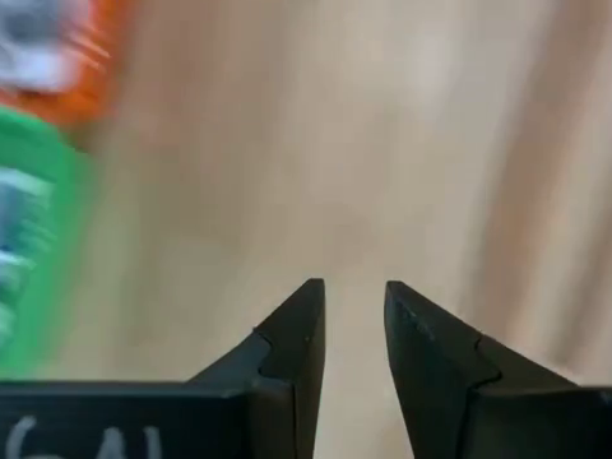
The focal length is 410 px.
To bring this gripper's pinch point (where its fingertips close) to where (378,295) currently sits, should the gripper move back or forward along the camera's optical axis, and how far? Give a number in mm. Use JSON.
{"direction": "forward", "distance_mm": 124}

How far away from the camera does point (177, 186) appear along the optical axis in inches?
9.08

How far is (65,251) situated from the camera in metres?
0.225

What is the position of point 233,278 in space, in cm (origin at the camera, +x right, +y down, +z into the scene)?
(-4.0, 2.8, 23.4)

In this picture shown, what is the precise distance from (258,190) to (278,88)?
5.6 cm

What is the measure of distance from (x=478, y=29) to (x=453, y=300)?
0.491 ft

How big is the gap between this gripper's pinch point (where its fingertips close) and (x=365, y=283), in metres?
0.125

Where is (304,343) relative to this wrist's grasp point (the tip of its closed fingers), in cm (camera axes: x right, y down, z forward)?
(-1.6, -0.1, -3.8)

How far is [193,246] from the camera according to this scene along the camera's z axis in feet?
0.765

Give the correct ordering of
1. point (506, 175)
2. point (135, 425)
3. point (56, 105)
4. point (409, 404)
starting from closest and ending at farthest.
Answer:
point (135, 425) → point (409, 404) → point (56, 105) → point (506, 175)

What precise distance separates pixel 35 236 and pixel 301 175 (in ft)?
0.481

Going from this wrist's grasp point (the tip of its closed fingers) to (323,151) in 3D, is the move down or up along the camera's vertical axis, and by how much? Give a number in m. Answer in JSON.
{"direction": "up", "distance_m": 0.063}

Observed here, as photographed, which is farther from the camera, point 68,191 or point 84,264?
point 84,264

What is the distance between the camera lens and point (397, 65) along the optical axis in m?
0.222

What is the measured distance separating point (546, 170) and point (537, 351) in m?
0.104

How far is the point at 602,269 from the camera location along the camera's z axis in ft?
0.746

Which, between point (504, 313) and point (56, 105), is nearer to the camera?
point (56, 105)

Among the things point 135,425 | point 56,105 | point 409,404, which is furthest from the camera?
point 56,105

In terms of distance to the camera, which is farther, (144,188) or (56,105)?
(144,188)

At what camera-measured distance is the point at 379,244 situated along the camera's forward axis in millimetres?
230

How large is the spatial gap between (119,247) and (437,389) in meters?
0.208

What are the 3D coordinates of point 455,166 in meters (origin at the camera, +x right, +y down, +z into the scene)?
(0.083, -0.035, 0.226)

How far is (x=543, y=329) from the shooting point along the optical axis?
23.1cm

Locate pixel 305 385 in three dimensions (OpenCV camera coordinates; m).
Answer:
(0.000, 0.024, 0.062)

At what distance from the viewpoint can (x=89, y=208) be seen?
232 millimetres

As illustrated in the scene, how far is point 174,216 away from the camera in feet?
0.761
